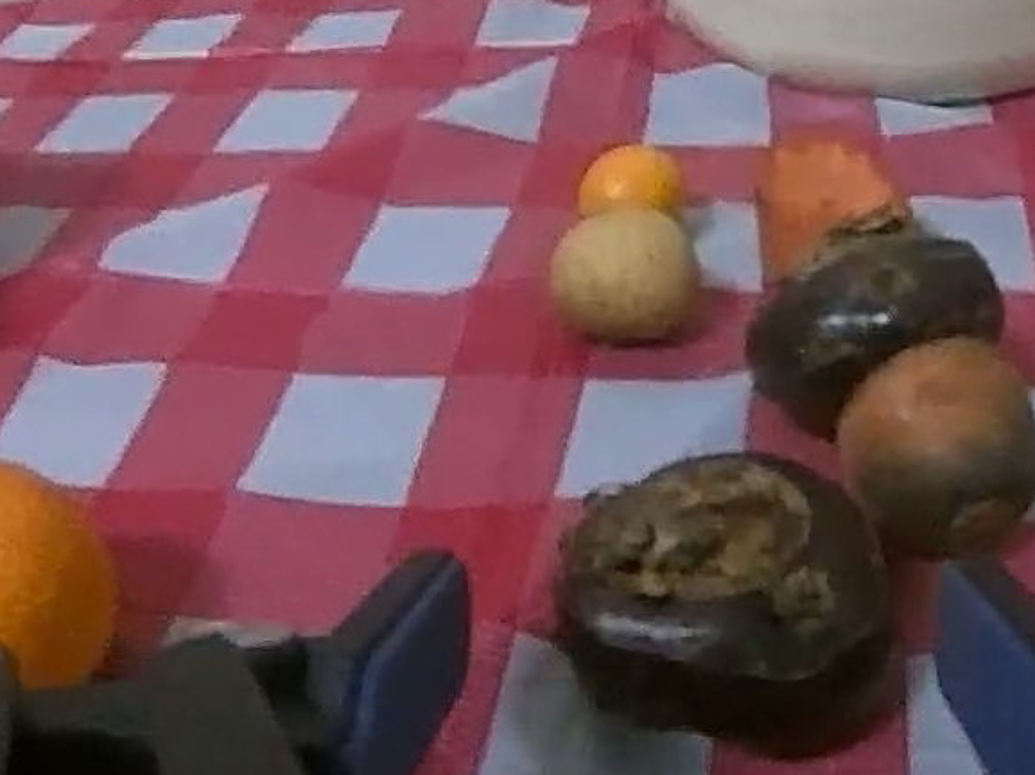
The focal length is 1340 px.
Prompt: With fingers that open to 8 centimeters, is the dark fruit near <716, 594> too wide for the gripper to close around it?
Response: no

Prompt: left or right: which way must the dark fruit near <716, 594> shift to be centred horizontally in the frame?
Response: left

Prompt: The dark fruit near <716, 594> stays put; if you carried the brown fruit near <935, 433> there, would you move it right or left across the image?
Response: left

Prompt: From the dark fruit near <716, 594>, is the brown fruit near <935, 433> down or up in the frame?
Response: up

